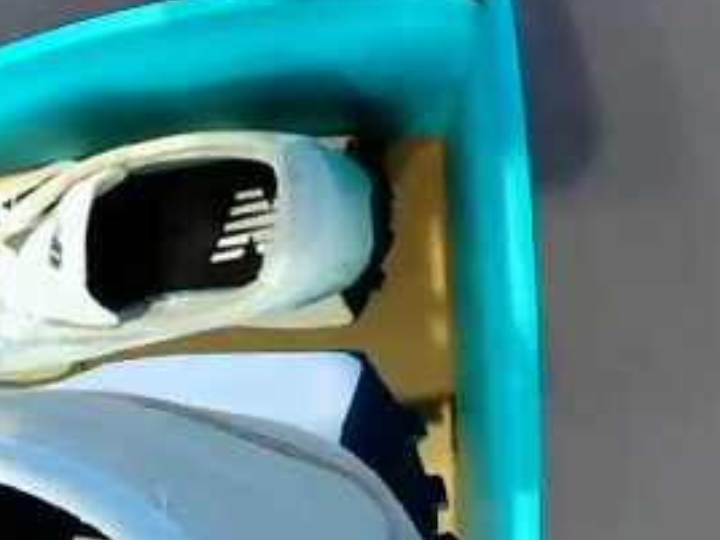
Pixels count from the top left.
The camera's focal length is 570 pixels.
### Distance from camera: which is greater, the spot at (522,248) or the spot at (455,224)? Reply in plain English.
My answer is the spot at (455,224).

### Could you check which is nearer to the camera, the spot at (22,355) or the spot at (420,283)? Reply in plain English.
Should be the spot at (22,355).

### closest to cam between the spot at (12,288) and the spot at (546,229)? Reply in plain English.
The closer one is the spot at (12,288).

### In this picture, how far from the camera is the spot at (450,55)? (in cm) Reply in plain English.
Close to 19.0cm.

### how far away is the spot at (455,224) from the spot at (450,55)
(in cm) Reply in plain English.
Best guess: 9.5cm.

